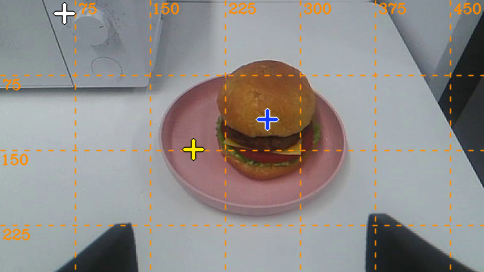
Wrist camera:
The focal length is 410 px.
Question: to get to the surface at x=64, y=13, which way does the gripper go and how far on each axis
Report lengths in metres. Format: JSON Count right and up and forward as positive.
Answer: {"right_m": -0.186, "up_m": 0.039, "forward_m": 0.366}

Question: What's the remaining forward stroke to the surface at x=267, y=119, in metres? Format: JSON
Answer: {"result_m": 0.271}

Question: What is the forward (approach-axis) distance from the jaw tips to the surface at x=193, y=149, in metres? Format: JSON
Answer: {"result_m": 0.326}

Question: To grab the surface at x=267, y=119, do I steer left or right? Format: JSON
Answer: {"result": "right"}

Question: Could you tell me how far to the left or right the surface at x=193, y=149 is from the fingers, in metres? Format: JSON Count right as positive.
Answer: {"right_m": -0.052}

